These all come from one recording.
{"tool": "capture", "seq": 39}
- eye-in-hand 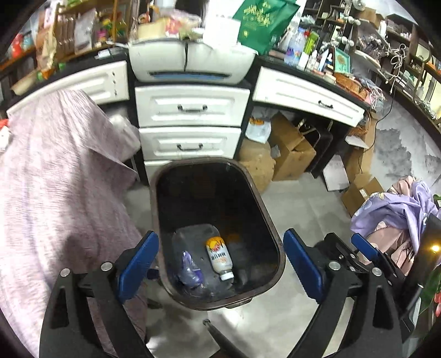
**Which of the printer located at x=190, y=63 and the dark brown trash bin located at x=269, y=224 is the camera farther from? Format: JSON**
{"estimate": "printer"}

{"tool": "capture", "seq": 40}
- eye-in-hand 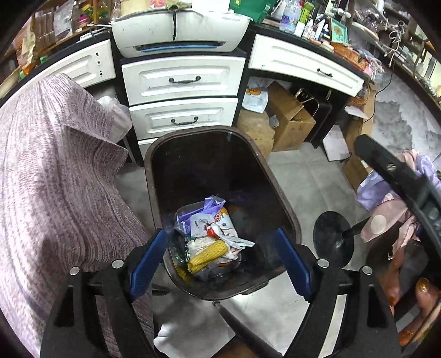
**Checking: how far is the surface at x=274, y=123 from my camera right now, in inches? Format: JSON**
{"estimate_in": 37.6}

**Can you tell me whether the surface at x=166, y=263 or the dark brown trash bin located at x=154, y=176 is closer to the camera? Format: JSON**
{"estimate": "surface at x=166, y=263"}

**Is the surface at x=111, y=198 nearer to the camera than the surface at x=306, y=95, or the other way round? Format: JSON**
{"estimate": "surface at x=111, y=198"}

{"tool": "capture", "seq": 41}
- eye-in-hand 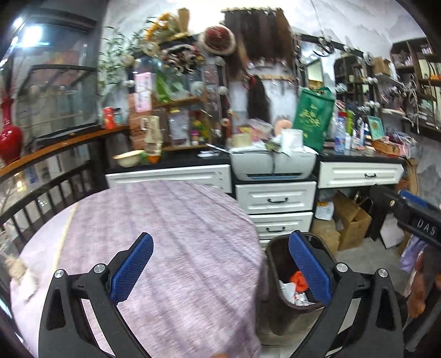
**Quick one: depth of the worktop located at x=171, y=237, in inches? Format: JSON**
{"estimate_in": 13.7}

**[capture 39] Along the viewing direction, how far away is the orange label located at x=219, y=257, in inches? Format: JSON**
{"estimate_in": 18.9}

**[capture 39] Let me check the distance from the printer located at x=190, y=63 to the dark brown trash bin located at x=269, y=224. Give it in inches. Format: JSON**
{"estimate_in": 19.6}

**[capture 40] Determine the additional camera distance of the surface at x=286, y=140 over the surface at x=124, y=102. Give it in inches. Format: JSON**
{"estimate_in": 19.7}

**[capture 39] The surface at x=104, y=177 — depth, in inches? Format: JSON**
{"estimate_in": 7.3}

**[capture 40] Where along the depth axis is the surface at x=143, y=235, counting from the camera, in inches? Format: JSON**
{"estimate_in": 9.0}

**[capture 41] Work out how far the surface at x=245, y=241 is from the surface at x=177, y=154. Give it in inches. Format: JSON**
{"estimate_in": 30.8}

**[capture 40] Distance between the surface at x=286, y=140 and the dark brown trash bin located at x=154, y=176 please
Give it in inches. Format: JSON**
{"estimate_in": 37.1}

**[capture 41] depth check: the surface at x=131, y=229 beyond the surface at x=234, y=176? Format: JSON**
{"estimate": false}

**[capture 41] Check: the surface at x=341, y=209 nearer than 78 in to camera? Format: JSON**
{"estimate": true}

